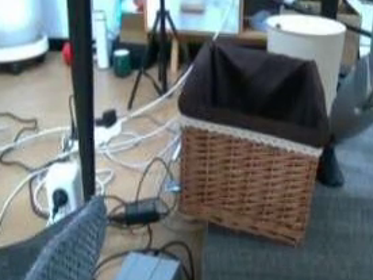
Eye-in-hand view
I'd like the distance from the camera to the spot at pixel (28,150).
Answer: 1674 mm
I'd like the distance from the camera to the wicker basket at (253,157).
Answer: 916 mm
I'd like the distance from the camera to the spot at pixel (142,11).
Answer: 2403 mm
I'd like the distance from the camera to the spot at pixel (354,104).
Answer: 1010 mm
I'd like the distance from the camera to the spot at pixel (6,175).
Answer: 1526 mm
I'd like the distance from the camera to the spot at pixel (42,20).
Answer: 2508 mm
